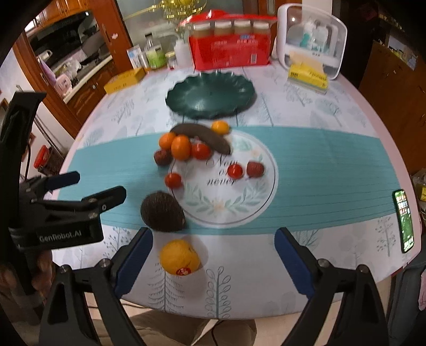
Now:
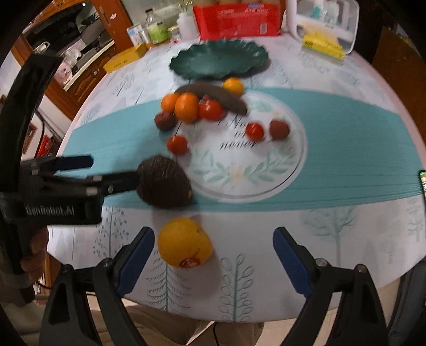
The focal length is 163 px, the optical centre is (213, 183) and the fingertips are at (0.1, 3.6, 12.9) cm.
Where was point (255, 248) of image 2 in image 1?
[232, 261]
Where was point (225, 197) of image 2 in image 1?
[210, 224]
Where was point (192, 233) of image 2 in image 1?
[185, 249]
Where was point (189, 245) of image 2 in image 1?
[183, 259]
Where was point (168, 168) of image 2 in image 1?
[167, 203]
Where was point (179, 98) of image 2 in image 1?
[174, 139]
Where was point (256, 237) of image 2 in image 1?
[233, 253]
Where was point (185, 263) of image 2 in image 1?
[180, 271]
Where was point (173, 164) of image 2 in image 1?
[171, 199]
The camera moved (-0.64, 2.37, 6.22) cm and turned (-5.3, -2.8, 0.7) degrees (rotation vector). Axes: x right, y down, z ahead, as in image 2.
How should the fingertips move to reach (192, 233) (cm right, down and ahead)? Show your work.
Match in image 1: (185, 249)
Lens distortion: small
With the camera's turn undone = (185, 249) rotated by (5.3, 2.8, -0.7) degrees = (195, 232)
Parallax in x = 195 − 192 = 3 px, too small to triangulate
Depth by eye ≈ 14.7 cm
Right of the camera ≈ -1.9 cm
Down from the camera ≈ 4.7 cm
From the fingertips = (right, down, depth) − fingertips = (-1.9, 4.7, 14.7) − (0.1, 3.6, 12.9) = (-2.0, 1.1, 1.8) cm
Between the fingers? maybe
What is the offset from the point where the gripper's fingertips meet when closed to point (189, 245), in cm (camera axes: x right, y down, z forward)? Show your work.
Match in image 1: (183, 259)
Lens distortion: small
With the camera's turn undone = (183, 259) rotated by (5.3, 2.8, -0.7) degrees = (193, 241)
Parallax in x = 193 − 189 = 4 px, too small to triangulate
Depth by eye ≈ 13.7 cm
Right of the camera ≈ -2.2 cm
Down from the camera ≈ 5.6 cm
From the fingertips = (right, down, depth) − fingertips = (-2.2, 5.6, 13.7) − (0.1, 3.6, 12.9) = (-2.3, 2.0, 0.8) cm
Between the fingers? no
